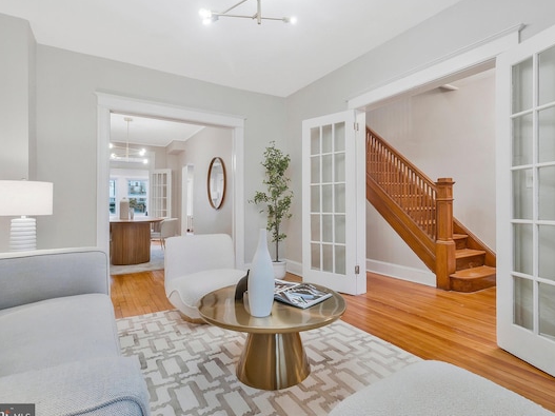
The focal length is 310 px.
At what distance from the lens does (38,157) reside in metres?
3.31

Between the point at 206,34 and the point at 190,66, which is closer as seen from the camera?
the point at 206,34

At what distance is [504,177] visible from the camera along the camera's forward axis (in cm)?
201

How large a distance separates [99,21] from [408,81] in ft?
9.31

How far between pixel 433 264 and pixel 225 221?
3.52m

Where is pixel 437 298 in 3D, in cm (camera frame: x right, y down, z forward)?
(172, 97, 326)

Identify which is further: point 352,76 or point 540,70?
point 352,76

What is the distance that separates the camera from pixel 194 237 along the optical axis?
3.09 meters

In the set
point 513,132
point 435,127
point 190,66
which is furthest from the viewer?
point 435,127

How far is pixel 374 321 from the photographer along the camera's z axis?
2673 mm

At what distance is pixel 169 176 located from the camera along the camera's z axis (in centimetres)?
876

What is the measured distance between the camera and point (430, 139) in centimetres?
498

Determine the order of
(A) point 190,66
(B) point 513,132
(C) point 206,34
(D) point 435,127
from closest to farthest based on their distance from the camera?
(B) point 513,132, (C) point 206,34, (A) point 190,66, (D) point 435,127

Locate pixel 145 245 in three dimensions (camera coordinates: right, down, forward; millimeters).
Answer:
(-2315, 670, 5738)

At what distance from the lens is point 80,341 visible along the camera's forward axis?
54.8 inches

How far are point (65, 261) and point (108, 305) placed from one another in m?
0.46

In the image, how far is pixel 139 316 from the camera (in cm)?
297

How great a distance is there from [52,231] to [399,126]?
5.13 meters

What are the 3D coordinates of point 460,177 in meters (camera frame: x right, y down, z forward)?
(2.83, -0.47, 4.63)

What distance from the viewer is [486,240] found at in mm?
4313

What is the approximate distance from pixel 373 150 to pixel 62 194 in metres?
4.11

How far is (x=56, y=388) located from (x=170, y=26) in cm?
304
